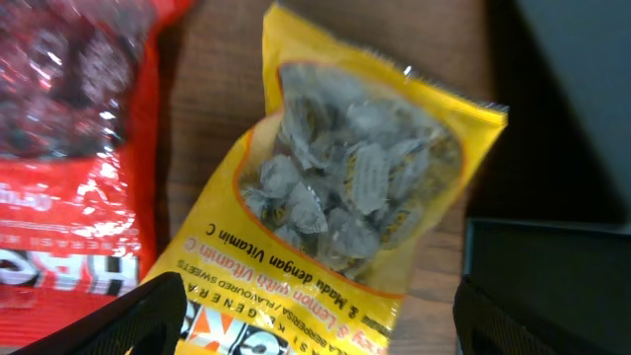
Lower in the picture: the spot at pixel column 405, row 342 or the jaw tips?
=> The spot at pixel column 405, row 342
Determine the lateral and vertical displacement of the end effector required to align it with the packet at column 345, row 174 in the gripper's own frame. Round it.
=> Right by 1 cm and up by 2 cm
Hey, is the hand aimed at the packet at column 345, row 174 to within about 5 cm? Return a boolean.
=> True
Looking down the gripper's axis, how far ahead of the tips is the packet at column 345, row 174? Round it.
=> 4 cm
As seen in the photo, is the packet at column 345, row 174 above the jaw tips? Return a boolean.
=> True
